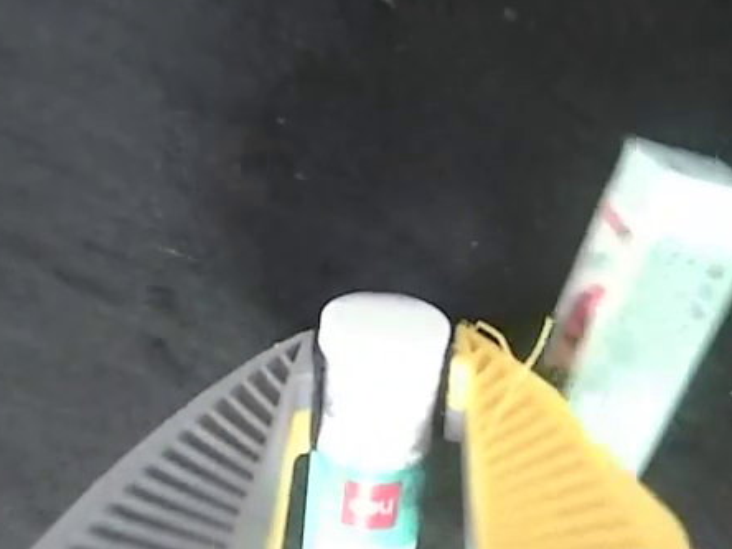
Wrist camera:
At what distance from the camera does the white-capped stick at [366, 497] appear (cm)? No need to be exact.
The camera is 12 cm from the white-capped stick at [366, 497].
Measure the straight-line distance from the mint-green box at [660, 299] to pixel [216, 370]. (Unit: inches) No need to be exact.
3 in or so.
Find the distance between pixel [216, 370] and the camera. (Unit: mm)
I'd estimate 132 mm.
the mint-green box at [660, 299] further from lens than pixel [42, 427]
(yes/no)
no
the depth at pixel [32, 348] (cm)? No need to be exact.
13 cm or so.
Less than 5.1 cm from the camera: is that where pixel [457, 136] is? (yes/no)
no
